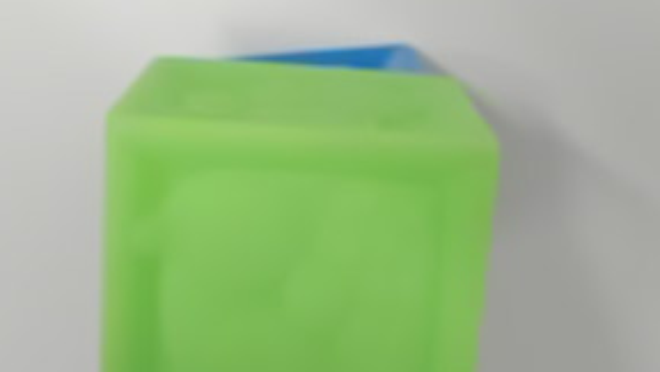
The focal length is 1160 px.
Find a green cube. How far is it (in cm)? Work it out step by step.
Position in the image: (301, 210)
Opposite edges: (106, 263), (481, 287)
Size in the image = sqrt((481 - 106)^2 + (287 - 263)^2) = 376 px
Real size ≈ 5.3 cm
Distance from the camera = focal length * real size / size in the image = 1160 * 5.3 / 376 = 16.4 cm
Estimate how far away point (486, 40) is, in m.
0.258
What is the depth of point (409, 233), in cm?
16.3
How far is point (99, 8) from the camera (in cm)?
25.6
